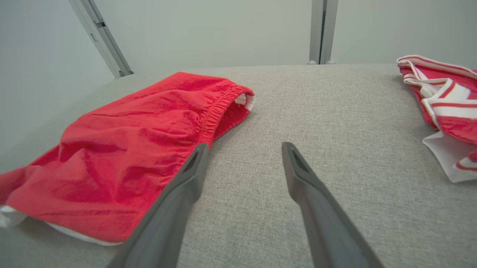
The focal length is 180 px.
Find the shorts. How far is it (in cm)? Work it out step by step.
Pixel: (130, 149)
Edges: (44, 221), (235, 83)
Size in the image = sqrt((235 - 44)**2 + (221 - 83)**2) = 236 px
Actual size ~ 22.9 cm
Distance from the camera = focal length * actual size / size in the image = 180 * 22.9 / 236 = 17.5 cm
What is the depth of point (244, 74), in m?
0.38
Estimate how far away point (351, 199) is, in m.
0.15
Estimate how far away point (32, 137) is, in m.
0.37
